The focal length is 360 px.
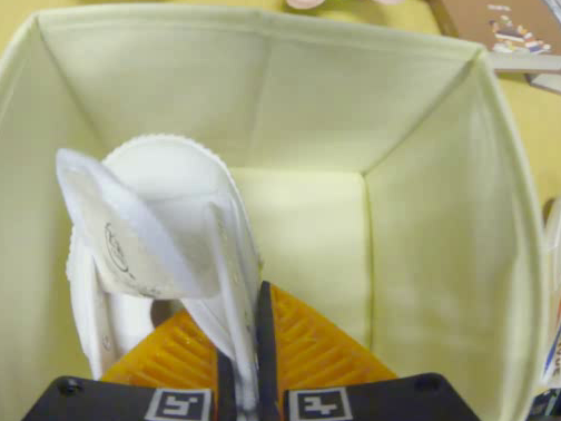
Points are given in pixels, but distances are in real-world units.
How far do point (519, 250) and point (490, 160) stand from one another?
0.044 meters

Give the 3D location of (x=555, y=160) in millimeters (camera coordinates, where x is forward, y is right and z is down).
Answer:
(356, 346, -51)

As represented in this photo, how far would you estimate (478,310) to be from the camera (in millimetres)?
133

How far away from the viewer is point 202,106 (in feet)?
0.584

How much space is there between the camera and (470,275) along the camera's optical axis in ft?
0.469

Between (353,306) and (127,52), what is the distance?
23.4 centimetres

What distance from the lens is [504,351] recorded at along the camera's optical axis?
4.29 inches

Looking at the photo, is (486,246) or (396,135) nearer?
(486,246)

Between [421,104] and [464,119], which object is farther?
[421,104]

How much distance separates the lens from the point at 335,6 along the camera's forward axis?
0.347 m

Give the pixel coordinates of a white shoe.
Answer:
(167, 217)

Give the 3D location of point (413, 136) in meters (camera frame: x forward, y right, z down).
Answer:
(0.200, 0.079, -0.047)

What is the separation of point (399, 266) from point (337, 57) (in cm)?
14.9

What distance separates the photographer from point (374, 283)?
0.256m

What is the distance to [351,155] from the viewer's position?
24.2cm

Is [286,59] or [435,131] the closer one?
[286,59]

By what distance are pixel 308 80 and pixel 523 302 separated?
14.1 cm

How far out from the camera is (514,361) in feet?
0.336

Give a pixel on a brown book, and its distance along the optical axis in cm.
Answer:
(488, 6), 33.4 cm

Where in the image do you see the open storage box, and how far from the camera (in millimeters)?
[245, 61], 143 millimeters
